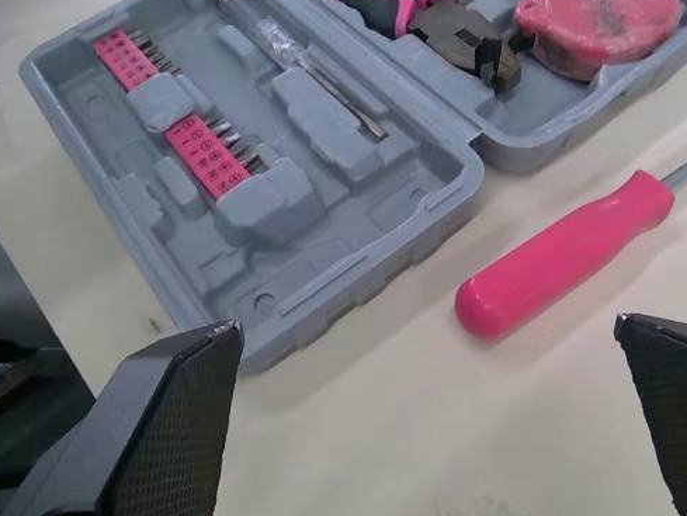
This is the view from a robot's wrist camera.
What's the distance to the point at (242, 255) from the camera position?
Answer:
20.1 centimetres
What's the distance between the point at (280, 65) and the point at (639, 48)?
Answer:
14.9 centimetres
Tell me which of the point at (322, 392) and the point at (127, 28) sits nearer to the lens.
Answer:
The point at (322, 392)
